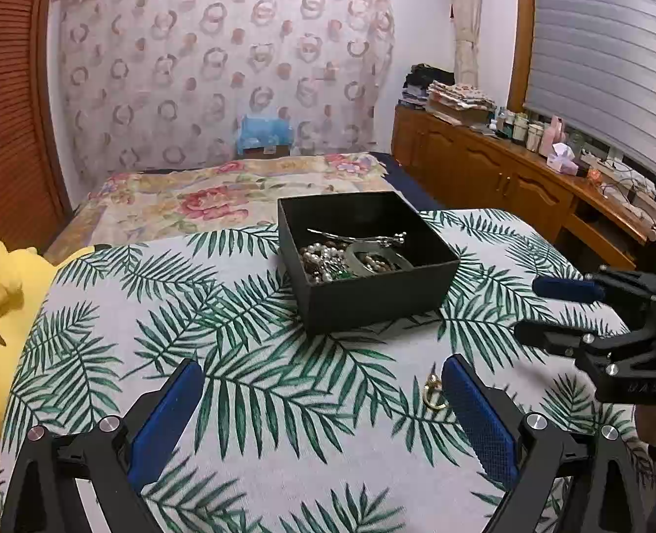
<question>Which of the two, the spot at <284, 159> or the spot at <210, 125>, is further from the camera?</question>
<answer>the spot at <210, 125></answer>
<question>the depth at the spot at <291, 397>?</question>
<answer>about 0.6 ft</answer>
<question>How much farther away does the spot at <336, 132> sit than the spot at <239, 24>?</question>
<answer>about 2.0 ft</answer>
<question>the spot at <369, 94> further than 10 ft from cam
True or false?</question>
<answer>false</answer>
